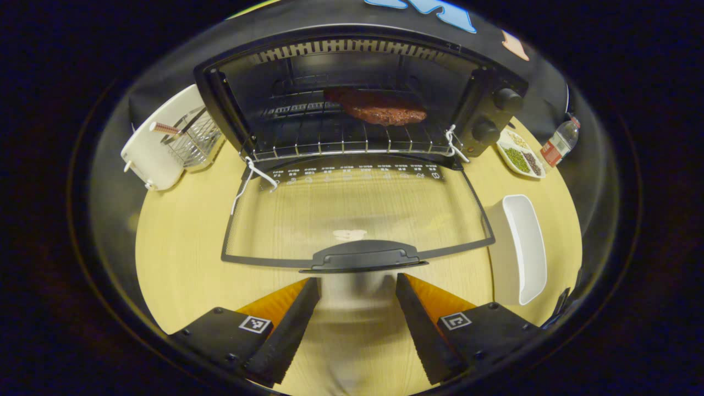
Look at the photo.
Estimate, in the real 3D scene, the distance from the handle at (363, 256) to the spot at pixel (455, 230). 115 millimeters
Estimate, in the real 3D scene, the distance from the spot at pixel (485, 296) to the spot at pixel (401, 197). 185 millimeters
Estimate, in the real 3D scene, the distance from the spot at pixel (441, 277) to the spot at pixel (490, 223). 100 millimeters
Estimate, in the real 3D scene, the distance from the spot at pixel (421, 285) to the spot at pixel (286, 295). 105 millimeters
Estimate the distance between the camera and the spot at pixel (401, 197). 205 millimeters
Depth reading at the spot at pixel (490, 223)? 171 millimeters
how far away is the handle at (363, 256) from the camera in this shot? 165 millimeters
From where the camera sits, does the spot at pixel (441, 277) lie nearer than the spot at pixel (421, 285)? No
